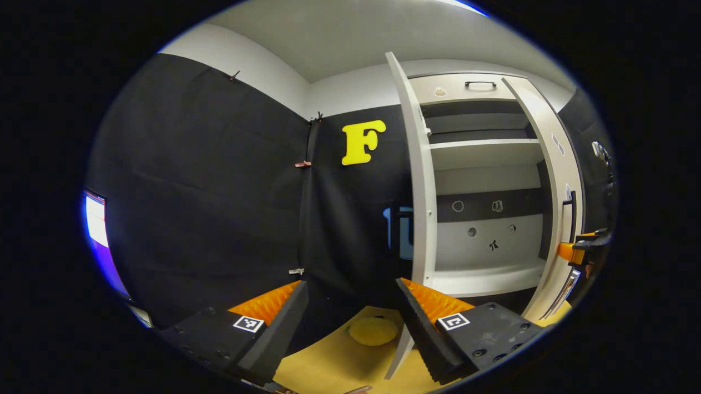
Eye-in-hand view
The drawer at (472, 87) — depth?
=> 13.9in.
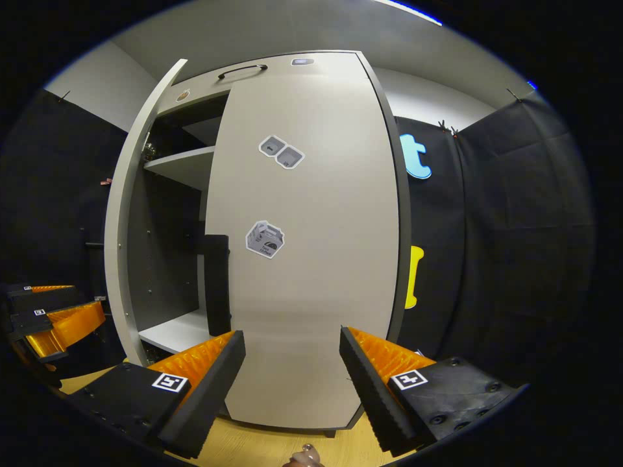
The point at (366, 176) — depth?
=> 9.5in.
